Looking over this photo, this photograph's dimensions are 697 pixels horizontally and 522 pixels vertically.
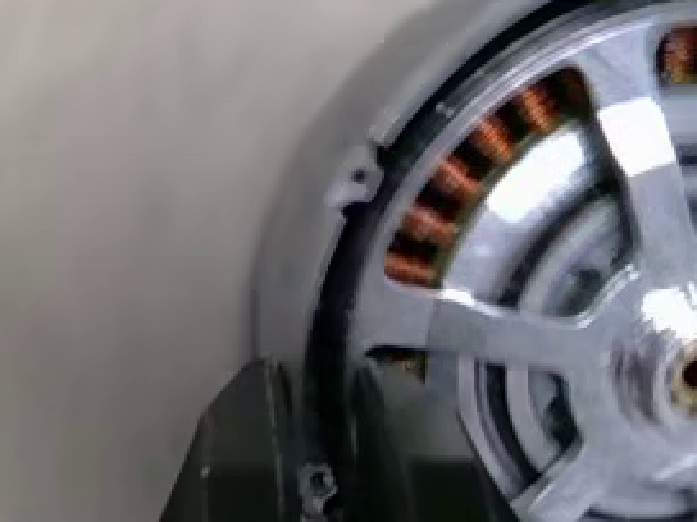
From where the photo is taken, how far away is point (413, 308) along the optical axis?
0.104 metres

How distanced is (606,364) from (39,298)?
0.059 metres

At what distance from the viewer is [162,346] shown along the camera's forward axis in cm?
11.0

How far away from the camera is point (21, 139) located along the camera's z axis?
4.09 inches

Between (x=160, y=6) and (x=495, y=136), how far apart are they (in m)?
0.040

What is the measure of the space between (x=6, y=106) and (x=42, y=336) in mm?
25

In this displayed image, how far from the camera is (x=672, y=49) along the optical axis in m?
0.103

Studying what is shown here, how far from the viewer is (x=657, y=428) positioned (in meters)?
0.112

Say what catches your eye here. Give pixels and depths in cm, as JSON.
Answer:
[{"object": "motor housing", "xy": [654, 379], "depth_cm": 11.0}]

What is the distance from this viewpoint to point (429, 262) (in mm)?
106

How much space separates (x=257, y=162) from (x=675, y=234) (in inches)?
1.77

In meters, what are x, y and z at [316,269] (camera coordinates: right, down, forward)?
(-0.003, 0.001, 0.102)

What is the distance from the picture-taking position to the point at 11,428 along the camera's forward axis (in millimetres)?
102

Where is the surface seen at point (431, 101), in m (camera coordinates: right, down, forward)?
(0.008, -0.016, 0.103)

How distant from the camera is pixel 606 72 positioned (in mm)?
102
